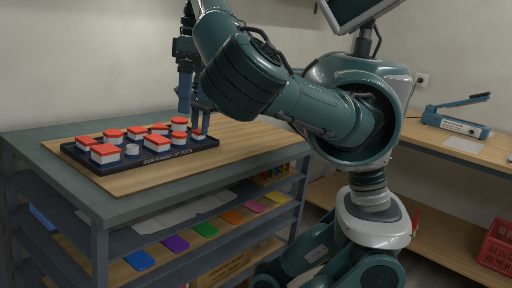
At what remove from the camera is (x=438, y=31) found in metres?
2.371

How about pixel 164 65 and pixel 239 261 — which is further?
pixel 164 65

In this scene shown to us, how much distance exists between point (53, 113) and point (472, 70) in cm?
225.2

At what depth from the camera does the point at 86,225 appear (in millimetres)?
1005

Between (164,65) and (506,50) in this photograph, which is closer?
(164,65)

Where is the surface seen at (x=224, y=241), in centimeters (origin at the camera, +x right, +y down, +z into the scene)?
(-10.2, 31.5, 122.8)

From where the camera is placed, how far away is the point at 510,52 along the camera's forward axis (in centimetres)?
215.4

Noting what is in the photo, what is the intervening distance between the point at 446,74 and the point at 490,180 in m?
0.705

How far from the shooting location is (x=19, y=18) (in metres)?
1.122

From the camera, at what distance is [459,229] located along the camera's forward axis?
2281mm

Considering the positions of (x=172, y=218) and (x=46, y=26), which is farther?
(x=46, y=26)

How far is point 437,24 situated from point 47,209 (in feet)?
7.694

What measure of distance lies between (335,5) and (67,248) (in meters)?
0.962

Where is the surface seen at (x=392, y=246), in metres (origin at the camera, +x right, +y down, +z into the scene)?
(0.308, 0.231, 0.859)

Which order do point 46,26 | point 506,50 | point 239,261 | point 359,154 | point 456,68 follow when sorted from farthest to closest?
point 456,68
point 506,50
point 239,261
point 46,26
point 359,154

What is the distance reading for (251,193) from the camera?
130.3cm

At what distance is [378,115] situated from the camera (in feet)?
2.161

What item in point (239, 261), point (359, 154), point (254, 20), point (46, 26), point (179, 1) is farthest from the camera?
point (254, 20)

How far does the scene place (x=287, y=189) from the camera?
2.701 meters

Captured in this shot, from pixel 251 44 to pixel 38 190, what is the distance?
0.993 meters

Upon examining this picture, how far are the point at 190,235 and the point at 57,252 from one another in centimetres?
37.9

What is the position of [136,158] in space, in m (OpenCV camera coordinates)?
(-0.334, 0.041, 1.063)

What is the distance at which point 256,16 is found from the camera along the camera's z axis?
1895mm
